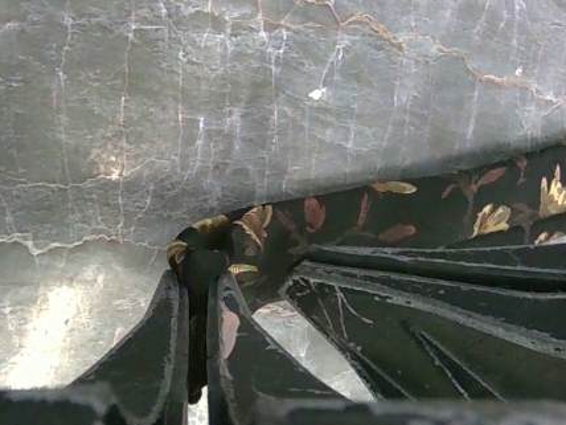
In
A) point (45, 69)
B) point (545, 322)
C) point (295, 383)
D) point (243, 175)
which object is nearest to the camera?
point (295, 383)

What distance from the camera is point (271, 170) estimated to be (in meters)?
0.201

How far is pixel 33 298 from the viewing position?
16.5 cm

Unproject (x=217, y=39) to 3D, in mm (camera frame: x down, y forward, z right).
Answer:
(-55, 179, -21)

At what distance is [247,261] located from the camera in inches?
7.05

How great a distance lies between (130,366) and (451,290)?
90mm

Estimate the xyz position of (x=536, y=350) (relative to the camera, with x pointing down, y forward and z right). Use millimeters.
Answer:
(29, 130, 53)

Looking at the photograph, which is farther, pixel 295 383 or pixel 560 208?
pixel 560 208

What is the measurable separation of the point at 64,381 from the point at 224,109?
0.103 metres

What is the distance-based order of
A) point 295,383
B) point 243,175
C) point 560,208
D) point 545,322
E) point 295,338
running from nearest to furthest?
1. point 295,383
2. point 545,322
3. point 243,175
4. point 295,338
5. point 560,208

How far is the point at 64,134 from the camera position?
0.159m

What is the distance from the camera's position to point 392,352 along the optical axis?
6.21 inches

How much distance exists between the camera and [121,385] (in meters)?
0.076

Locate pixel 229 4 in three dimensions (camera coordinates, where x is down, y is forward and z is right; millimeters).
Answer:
(-65, 179, -17)

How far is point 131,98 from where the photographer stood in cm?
16.8

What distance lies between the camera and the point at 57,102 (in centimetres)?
15.6

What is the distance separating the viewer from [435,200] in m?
0.225

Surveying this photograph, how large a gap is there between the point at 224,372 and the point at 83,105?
0.107 metres

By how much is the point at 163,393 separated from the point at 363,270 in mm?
100

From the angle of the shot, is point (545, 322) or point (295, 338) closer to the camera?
point (545, 322)

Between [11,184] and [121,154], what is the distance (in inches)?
1.32

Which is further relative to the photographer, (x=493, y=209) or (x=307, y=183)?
(x=493, y=209)
